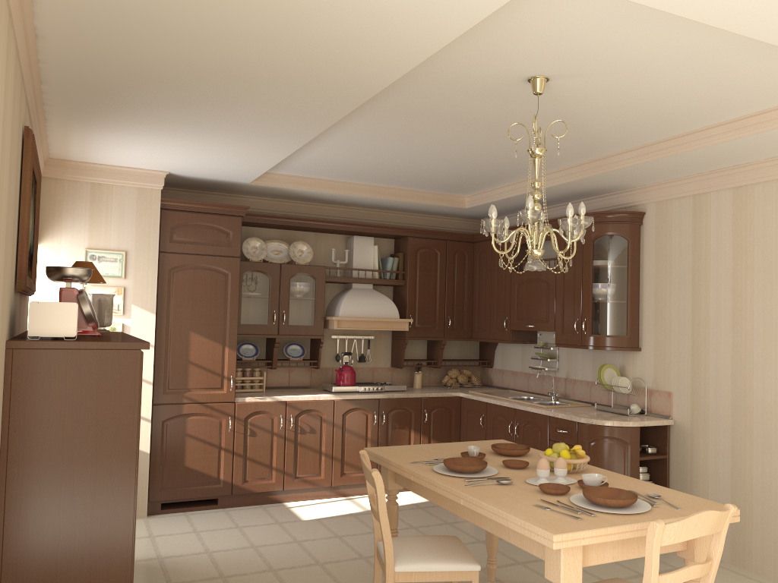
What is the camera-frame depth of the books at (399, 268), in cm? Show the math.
Edge pixels: (398, 252), (396, 279)
Real span across the line of sight ≈ 25.3 cm
Apparent span = √((398 - 396)² + (279 - 252)²) = 27 px
Focal length ≈ 670 px
Depth = focal length · real span / apparent span = 670 · 25.3 / 27 = 627.8 cm
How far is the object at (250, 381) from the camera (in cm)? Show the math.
Edge pixels: (235, 380), (266, 380)
Real span across the line of sight ≈ 25.4 cm
Apparent span = 266 - 235 = 31 px
Depth = focal length · real span / apparent span = 670 · 25.4 / 31 = 549.0 cm
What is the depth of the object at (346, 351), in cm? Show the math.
Edge pixels: (346, 337), (346, 361)
Real span across the line of sight ≈ 21.9 cm
Apparent span = 361 - 337 = 24 px
Depth = focal length · real span / apparent span = 670 · 21.9 / 24 = 611.4 cm
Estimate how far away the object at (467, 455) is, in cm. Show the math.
Edge pixels: (460, 453), (485, 456)
Real span across the line of sight ≈ 12.7 cm
Apparent span = √((485 - 460)² + (456 - 453)²) = 25 px
Depth = focal length · real span / apparent span = 670 · 12.7 / 25 = 340.4 cm
